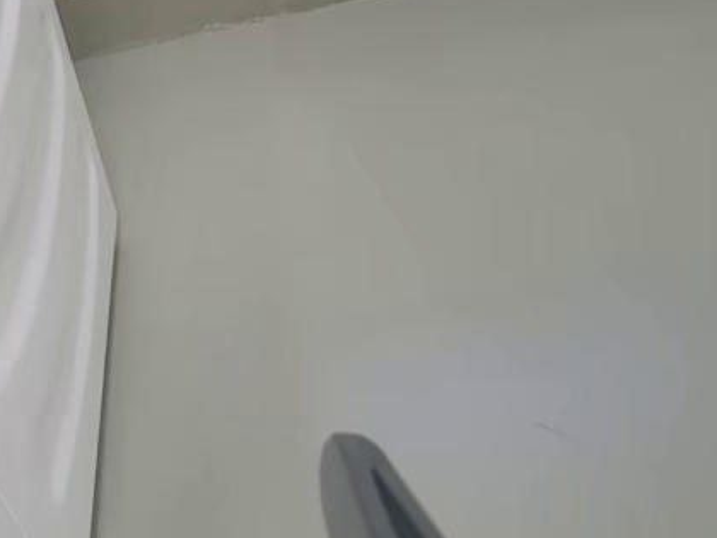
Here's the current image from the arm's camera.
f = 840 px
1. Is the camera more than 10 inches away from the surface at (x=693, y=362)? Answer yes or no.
yes
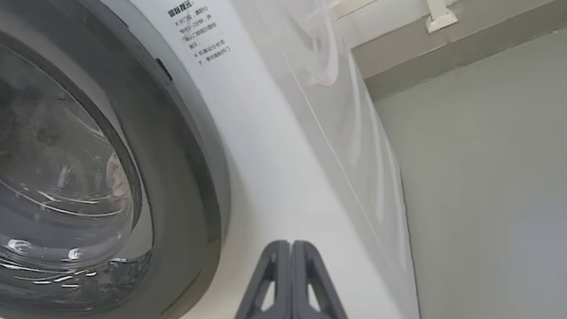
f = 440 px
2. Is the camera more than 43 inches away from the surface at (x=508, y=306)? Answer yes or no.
no
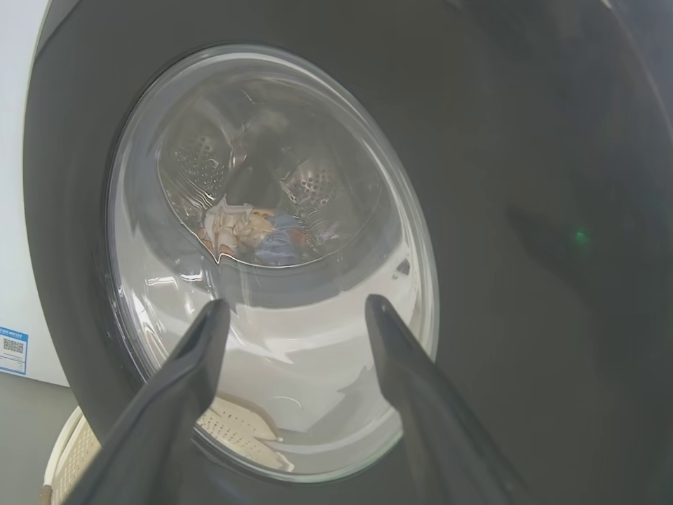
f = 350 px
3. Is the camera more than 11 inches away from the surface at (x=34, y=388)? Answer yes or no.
yes
